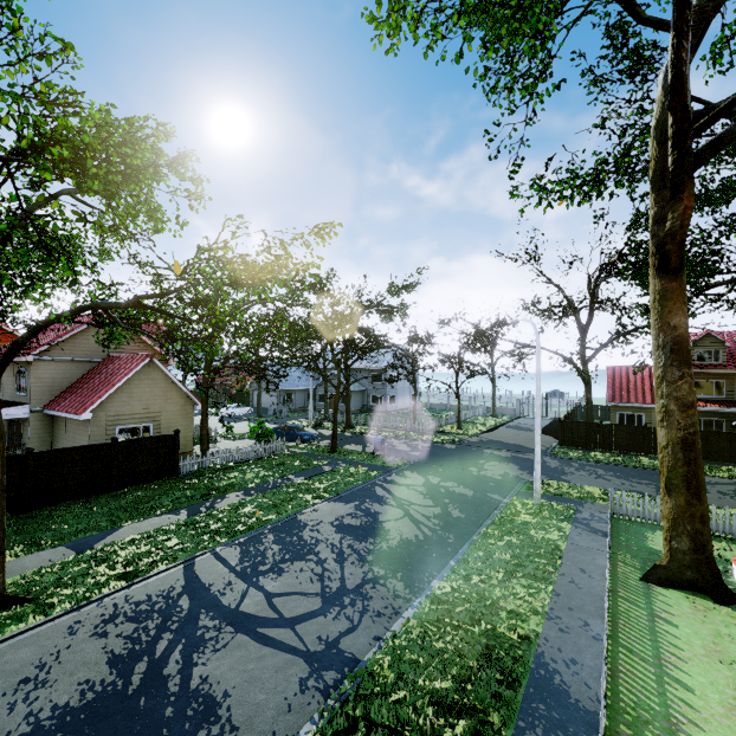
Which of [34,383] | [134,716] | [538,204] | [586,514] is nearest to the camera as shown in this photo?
[134,716]

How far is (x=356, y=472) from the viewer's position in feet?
72.5

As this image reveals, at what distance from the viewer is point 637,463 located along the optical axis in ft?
83.6

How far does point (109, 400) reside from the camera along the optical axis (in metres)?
20.8

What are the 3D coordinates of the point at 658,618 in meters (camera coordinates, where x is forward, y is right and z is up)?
(9.19, 6.96, -6.02)

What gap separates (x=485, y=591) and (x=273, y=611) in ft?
18.5

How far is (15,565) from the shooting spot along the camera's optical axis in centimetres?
1115

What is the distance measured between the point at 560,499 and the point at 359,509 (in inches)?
378

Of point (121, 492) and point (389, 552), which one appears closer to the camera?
point (389, 552)

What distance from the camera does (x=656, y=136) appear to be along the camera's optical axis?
1165 cm

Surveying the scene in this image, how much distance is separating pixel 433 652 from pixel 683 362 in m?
10.3

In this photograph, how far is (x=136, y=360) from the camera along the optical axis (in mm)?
22332

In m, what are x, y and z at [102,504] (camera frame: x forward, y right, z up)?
(15.66, -11.04, -5.70)

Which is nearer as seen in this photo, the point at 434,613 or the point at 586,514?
the point at 434,613

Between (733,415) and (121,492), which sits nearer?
(121,492)

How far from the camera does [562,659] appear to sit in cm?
787

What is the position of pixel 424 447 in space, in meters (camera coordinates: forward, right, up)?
(30.13, 4.44, -6.39)

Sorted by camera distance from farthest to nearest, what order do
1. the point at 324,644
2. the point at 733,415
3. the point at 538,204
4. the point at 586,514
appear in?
the point at 733,415, the point at 538,204, the point at 586,514, the point at 324,644

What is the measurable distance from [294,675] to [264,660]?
0.76 metres

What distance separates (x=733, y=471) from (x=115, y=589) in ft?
105

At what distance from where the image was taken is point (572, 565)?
11.8 metres

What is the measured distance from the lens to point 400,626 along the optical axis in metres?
9.01

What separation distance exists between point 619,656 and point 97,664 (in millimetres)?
10712
